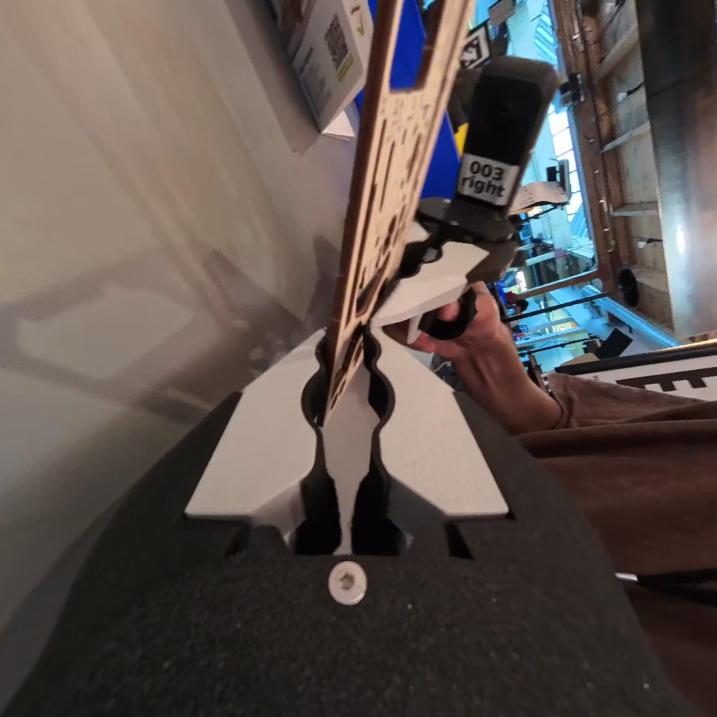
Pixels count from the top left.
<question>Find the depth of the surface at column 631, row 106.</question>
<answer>4.645 meters</answer>
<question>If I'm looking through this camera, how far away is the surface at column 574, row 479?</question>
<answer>0.301 meters</answer>
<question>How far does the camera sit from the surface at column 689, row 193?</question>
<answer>3.204 meters</answer>
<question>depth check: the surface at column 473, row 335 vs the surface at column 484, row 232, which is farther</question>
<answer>the surface at column 473, row 335</answer>
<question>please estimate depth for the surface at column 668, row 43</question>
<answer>2.901 meters</answer>
